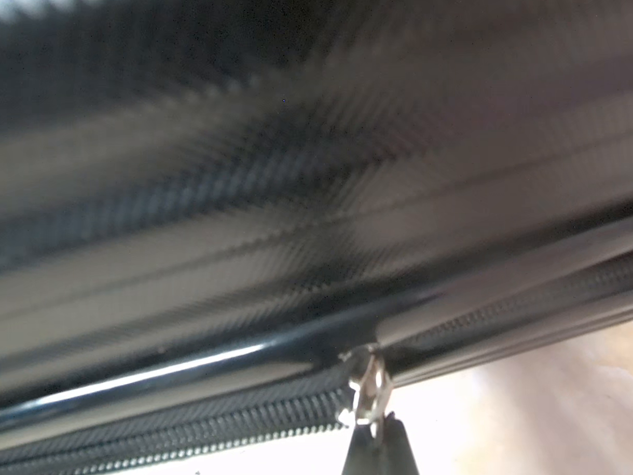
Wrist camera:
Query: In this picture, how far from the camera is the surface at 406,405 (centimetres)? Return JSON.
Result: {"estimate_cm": 17}
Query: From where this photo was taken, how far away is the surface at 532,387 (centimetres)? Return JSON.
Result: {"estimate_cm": 16}
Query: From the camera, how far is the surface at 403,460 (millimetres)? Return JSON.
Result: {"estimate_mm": 75}
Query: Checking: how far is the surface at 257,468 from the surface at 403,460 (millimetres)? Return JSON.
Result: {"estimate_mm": 125}
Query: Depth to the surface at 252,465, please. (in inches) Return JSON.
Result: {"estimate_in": 7}
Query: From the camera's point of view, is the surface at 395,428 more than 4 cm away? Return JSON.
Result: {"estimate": true}
